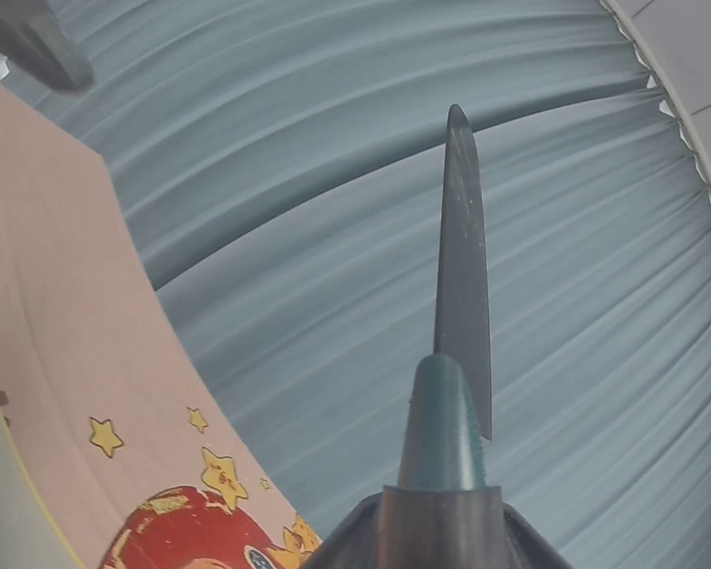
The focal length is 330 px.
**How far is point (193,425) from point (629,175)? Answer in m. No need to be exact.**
Just about 1.67 metres.

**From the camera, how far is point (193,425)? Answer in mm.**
It's 384 millimetres away.

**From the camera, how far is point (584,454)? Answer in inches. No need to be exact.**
Looks like 38 inches.

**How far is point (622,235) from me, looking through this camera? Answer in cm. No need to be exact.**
I'd estimate 106 centimetres.

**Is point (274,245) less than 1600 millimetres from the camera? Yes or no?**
Yes.

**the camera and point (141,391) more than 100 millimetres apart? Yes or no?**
Yes.

